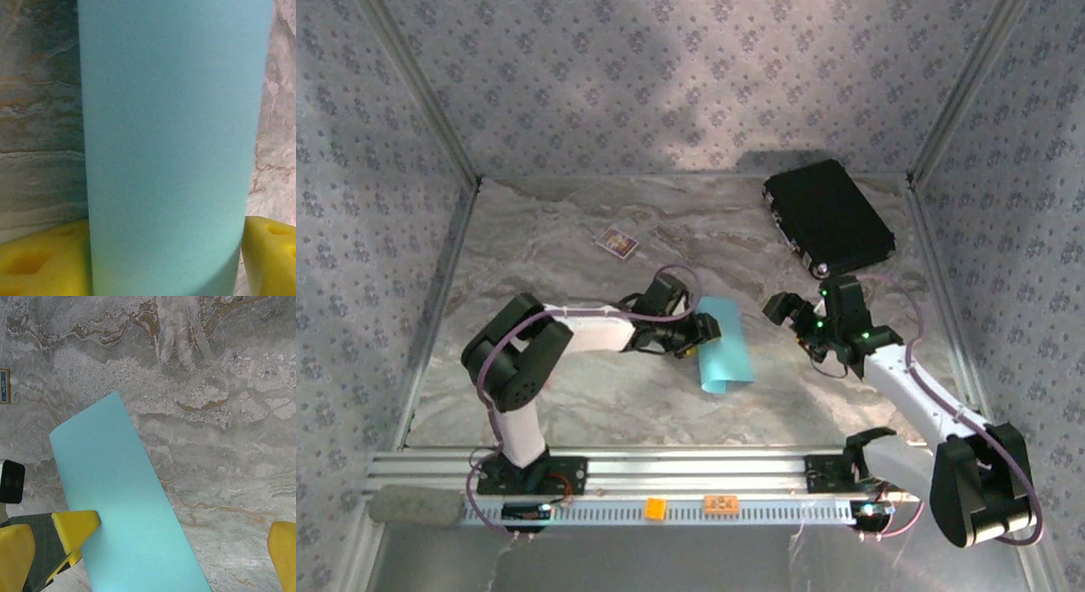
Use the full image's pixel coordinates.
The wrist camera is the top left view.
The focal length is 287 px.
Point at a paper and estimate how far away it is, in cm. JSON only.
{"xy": [170, 96], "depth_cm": 5.5}
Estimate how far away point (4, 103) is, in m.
0.06
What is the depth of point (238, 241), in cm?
7.9
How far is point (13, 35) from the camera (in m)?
0.06
